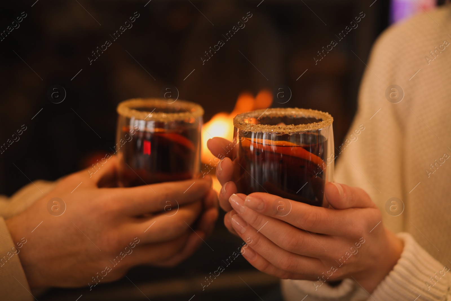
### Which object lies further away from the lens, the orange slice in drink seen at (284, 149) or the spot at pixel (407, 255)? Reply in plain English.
Between the orange slice in drink seen at (284, 149) and the spot at pixel (407, 255), the greater distance from the camera belongs to the spot at pixel (407, 255).

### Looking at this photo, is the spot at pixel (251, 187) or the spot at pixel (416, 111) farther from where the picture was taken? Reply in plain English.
From the camera's viewpoint, the farther of the spot at pixel (251, 187) and the spot at pixel (416, 111) is the spot at pixel (416, 111).

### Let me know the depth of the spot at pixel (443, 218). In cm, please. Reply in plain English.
The camera is separated from the spot at pixel (443, 218) by 48.4 cm.

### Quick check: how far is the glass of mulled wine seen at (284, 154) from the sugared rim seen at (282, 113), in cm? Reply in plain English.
The distance from the glass of mulled wine seen at (284, 154) to the sugared rim seen at (282, 113) is 5.8 cm.

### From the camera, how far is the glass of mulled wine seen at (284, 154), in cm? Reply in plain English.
The camera depth at the glass of mulled wine seen at (284, 154) is 33.8 cm.

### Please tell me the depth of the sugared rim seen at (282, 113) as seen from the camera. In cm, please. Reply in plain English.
Looking through the camera, the sugared rim seen at (282, 113) is about 38.5 cm away.

